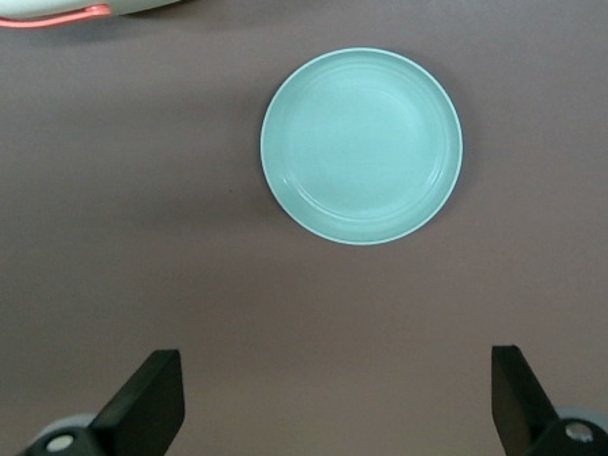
From where the picture was taken, the mint plate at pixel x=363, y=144 is about 53.4 cm away.
